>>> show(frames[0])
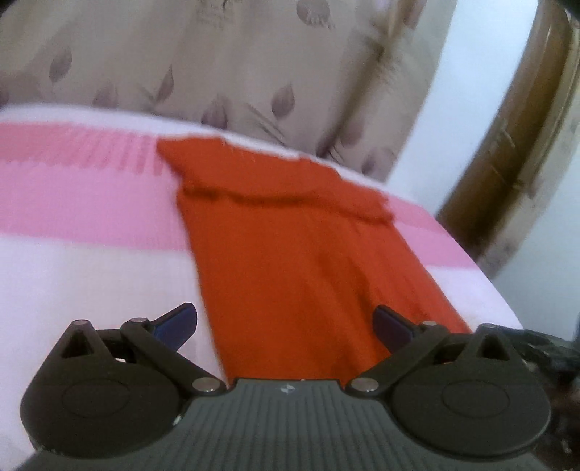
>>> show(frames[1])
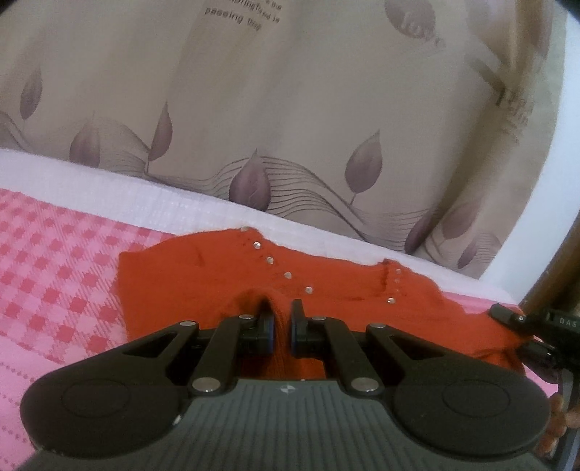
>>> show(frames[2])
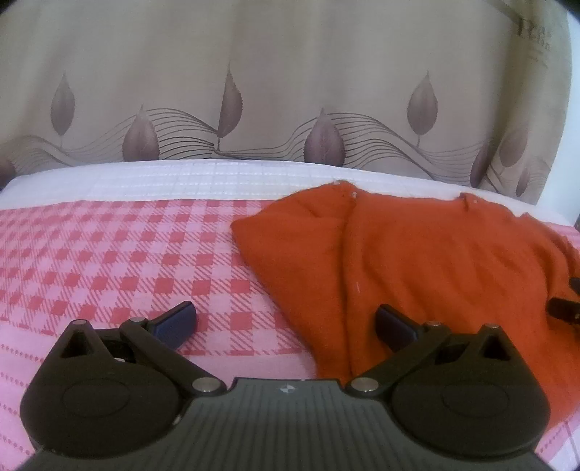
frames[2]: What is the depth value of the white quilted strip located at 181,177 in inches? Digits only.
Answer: 11
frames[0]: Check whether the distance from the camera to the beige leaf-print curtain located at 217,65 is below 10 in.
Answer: No.
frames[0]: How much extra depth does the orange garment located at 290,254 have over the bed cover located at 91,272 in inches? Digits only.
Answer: 5
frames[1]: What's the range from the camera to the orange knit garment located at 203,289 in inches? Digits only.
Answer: 7
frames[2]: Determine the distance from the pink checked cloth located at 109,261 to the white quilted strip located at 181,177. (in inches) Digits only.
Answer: 5
